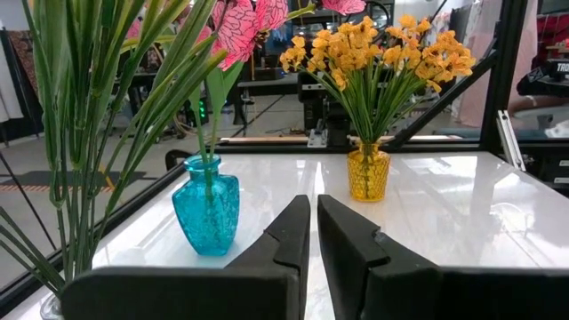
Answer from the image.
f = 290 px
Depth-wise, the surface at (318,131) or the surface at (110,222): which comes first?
The surface at (110,222).

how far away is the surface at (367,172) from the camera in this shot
About 48.9 cm.

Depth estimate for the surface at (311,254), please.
About 37.7 cm.

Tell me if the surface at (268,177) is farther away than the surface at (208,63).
Yes.

